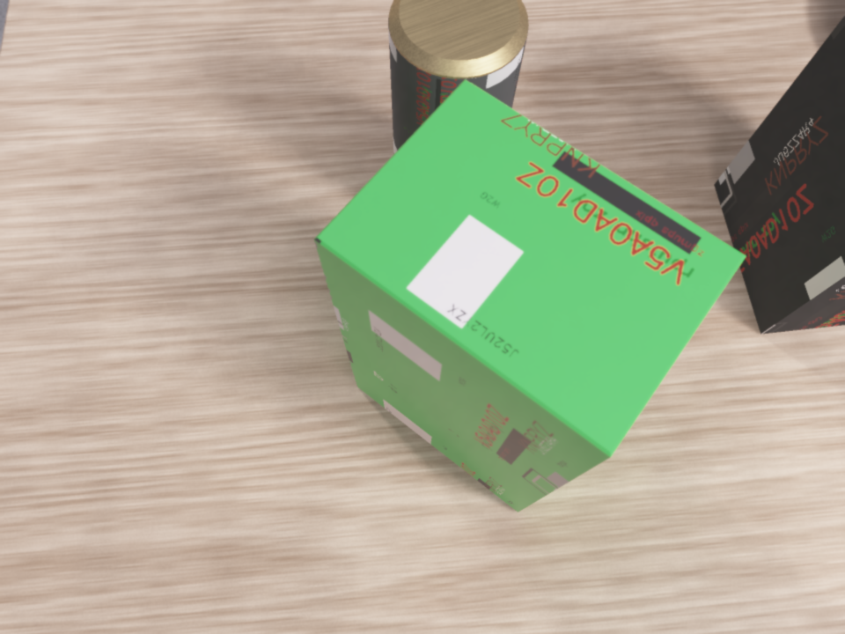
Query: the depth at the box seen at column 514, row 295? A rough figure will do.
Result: Roughly 18 cm
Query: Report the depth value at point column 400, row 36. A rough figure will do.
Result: Roughly 25 cm
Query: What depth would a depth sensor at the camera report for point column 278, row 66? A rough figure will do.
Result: Roughly 41 cm
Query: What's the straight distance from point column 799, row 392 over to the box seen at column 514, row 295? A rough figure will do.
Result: Roughly 23 cm
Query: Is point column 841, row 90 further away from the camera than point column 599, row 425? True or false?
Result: True
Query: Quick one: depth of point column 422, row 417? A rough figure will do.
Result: Roughly 29 cm
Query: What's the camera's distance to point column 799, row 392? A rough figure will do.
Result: Roughly 34 cm
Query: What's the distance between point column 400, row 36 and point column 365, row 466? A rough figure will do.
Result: Roughly 19 cm
